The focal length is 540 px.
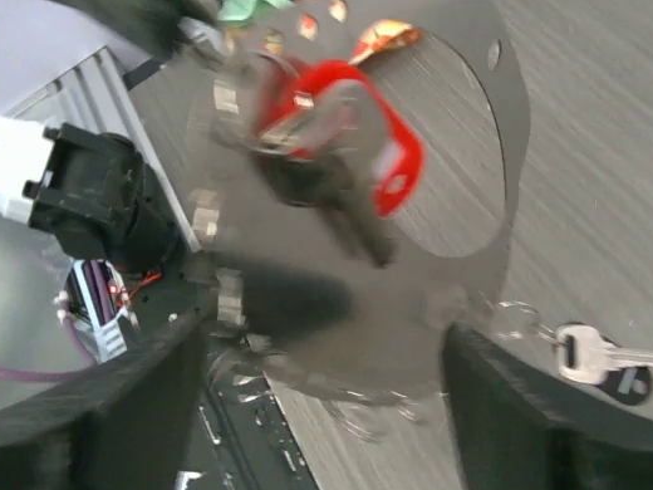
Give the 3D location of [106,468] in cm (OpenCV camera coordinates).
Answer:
(-3.4, 3.5, 8.3)

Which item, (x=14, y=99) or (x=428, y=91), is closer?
(x=428, y=91)

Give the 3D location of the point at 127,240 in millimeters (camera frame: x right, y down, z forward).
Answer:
(-162, -3, 443)

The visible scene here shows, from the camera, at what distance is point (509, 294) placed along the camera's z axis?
40.7cm

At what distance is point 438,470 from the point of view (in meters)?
0.370

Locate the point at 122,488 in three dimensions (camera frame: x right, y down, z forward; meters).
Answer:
(-0.034, 0.040, 0.088)

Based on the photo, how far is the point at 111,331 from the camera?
49.7 cm

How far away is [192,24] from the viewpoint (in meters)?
0.091

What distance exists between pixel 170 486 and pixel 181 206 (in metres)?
0.447

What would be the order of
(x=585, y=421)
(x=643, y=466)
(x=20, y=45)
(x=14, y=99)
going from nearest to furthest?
(x=643, y=466) < (x=585, y=421) < (x=20, y=45) < (x=14, y=99)

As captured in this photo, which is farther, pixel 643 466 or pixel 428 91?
pixel 428 91

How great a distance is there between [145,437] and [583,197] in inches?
15.95

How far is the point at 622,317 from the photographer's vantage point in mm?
377

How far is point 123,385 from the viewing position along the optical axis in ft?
0.309

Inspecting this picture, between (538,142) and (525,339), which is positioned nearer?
(525,339)

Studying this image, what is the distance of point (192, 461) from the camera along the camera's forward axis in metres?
0.422

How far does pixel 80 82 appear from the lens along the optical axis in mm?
669

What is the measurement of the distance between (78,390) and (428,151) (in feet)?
1.390

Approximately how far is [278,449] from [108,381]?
340 mm

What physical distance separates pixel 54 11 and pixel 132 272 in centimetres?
34.8

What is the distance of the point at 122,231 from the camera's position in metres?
0.422

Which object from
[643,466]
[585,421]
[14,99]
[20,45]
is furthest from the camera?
[14,99]

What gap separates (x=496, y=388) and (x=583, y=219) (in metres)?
0.363
